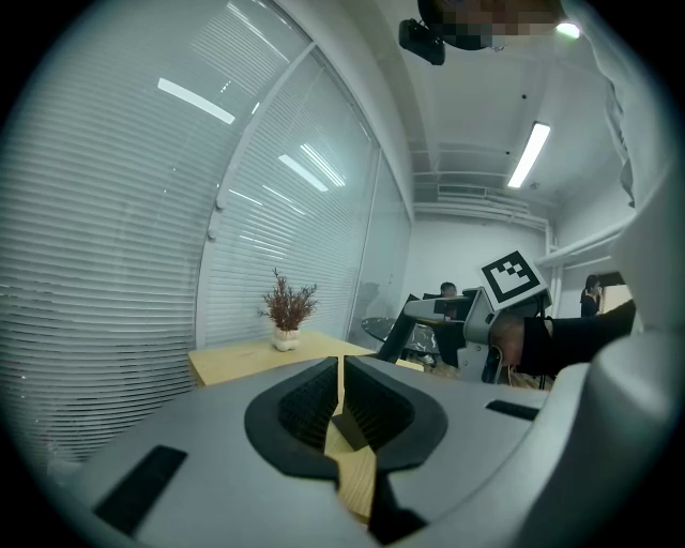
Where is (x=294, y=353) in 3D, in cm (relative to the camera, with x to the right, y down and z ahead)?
(-17.4, 29.1, 54.6)

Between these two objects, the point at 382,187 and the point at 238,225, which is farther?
the point at 382,187

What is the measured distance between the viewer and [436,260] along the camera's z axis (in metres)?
2.988

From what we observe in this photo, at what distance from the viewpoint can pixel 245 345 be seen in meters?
0.511

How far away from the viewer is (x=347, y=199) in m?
1.056

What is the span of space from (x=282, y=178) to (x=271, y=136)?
0.189 meters

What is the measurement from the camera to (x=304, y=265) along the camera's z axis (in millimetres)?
813

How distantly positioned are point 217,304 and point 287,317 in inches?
9.80

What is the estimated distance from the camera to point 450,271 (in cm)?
285.4

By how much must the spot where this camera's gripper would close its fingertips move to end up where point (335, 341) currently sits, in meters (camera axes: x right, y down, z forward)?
(-0.040, 0.271, 0.632)

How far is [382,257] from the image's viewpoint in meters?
1.821

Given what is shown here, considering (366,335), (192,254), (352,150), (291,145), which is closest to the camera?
(192,254)

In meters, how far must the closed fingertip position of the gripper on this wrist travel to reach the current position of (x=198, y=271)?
0.548

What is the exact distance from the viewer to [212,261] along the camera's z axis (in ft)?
1.444

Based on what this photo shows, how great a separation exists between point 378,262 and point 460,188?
2.464 metres

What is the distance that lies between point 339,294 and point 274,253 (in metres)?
0.615

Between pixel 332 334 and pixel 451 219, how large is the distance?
341.6 centimetres

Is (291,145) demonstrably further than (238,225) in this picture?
Yes

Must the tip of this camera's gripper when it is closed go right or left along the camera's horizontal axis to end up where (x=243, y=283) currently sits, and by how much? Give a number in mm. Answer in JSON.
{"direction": "left", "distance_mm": 375}

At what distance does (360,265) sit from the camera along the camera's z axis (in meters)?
1.350

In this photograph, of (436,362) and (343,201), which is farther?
(436,362)

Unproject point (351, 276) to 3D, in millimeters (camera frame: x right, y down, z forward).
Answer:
(73, 16, 1256)

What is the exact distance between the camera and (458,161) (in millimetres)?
2215

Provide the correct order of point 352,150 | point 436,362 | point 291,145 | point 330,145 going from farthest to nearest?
1. point 436,362
2. point 352,150
3. point 330,145
4. point 291,145

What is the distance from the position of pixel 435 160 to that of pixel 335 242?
286.1 cm

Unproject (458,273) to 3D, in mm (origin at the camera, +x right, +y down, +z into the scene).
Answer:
(2290, -23, 2779)

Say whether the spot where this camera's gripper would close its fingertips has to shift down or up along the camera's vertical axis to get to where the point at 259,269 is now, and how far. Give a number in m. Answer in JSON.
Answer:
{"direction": "up", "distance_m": 0.075}
